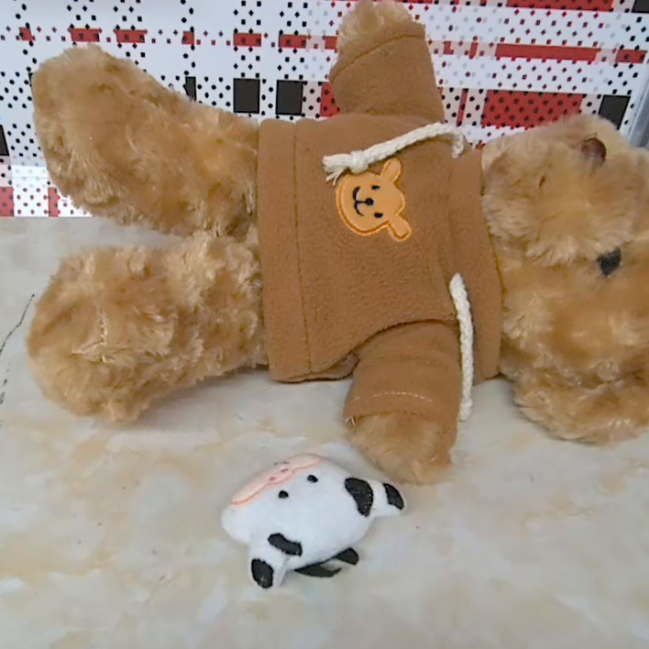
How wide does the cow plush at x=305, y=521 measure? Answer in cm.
6 cm
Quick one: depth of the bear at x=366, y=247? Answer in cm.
27 cm
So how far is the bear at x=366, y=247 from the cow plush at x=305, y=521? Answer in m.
0.11 m
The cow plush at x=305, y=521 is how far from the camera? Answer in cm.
23 cm
